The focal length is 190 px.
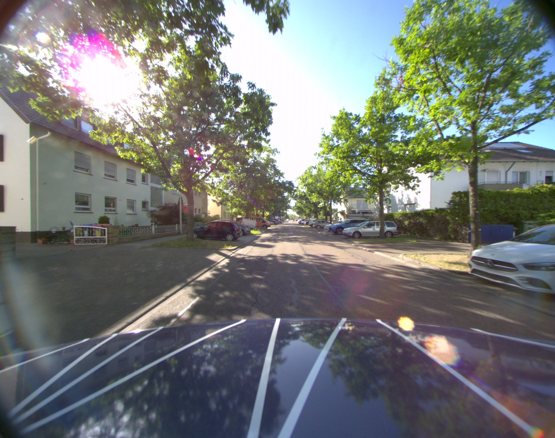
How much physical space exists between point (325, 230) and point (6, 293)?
2428 cm

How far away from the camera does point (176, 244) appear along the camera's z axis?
438 inches

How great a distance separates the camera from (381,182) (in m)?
13.8

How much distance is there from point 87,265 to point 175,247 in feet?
13.4

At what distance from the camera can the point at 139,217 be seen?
18.9m

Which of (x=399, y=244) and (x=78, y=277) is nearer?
(x=78, y=277)

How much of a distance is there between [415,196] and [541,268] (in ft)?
63.1

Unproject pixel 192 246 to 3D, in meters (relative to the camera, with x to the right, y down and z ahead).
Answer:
(-4.74, 1.42, 10.76)

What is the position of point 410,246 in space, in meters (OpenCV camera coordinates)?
(7.95, 1.56, 11.77)

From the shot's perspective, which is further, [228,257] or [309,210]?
[309,210]

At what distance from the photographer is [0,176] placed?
1076 cm

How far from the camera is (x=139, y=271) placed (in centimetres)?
627

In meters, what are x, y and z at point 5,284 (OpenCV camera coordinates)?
(-6.71, 1.55, 4.80)

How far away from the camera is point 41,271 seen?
231 inches

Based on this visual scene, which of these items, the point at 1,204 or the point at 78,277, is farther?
the point at 1,204

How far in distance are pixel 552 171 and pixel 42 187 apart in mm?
39675

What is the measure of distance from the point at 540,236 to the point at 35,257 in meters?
16.8

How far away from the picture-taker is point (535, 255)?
4.29 meters

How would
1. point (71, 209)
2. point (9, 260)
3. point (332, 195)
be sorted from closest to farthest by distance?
point (9, 260)
point (71, 209)
point (332, 195)

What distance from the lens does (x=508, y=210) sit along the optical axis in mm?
12300

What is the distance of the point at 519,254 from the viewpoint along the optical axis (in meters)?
4.50

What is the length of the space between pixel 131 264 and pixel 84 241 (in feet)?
19.2

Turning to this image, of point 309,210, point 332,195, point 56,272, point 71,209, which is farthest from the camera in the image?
point 309,210
